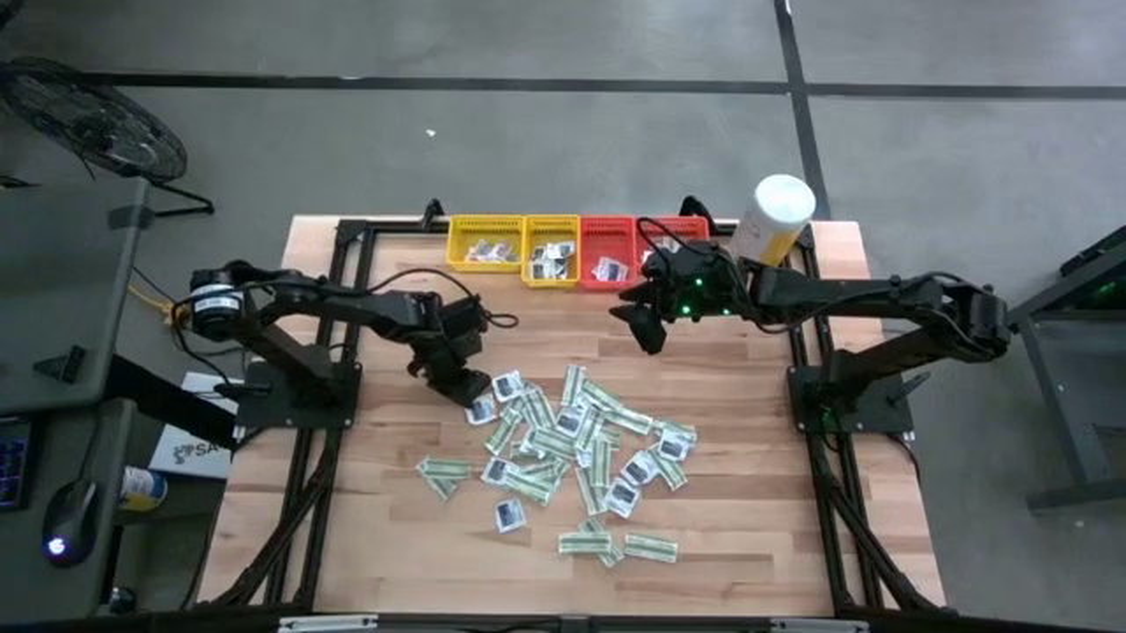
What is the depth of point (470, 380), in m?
0.93
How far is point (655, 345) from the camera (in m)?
0.82
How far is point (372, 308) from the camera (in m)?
0.79
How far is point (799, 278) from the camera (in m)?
0.75
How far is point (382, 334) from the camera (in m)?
0.83
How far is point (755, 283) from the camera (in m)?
0.78
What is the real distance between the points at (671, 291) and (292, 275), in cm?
51.7
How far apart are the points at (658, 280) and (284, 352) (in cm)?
55.0
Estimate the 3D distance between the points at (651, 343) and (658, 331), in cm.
2.6
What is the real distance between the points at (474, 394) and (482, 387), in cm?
2.0
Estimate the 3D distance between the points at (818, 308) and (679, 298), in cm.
19.0
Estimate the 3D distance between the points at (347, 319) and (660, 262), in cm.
45.1
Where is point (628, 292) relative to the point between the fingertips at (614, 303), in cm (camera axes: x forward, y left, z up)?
-0.2, -2.3, 1.7
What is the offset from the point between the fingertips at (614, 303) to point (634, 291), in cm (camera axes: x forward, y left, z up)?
-0.8, -3.1, 2.0
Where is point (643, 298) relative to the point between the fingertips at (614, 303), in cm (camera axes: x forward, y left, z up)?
-0.4, -4.6, 0.9
